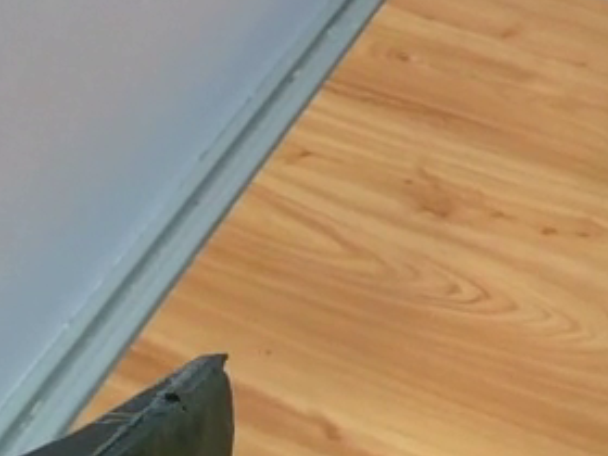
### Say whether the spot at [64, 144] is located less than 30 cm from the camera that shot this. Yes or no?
no

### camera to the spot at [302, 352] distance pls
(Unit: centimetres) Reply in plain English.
From the lens, the spot at [302, 352] is about 49.8 cm away.

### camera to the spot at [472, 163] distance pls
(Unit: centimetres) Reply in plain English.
The spot at [472, 163] is at a depth of 59.5 cm.

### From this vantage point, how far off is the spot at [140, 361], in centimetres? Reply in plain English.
The z-distance from the camera to the spot at [140, 361] is 49.5 cm.

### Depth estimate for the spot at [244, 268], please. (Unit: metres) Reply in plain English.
Along the camera's viewing axis, the spot at [244, 268] is 0.537 m out.

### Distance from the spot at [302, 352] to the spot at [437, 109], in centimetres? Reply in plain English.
The real-world distance between the spot at [437, 109] and the spot at [302, 352] is approximately 21.7 cm.

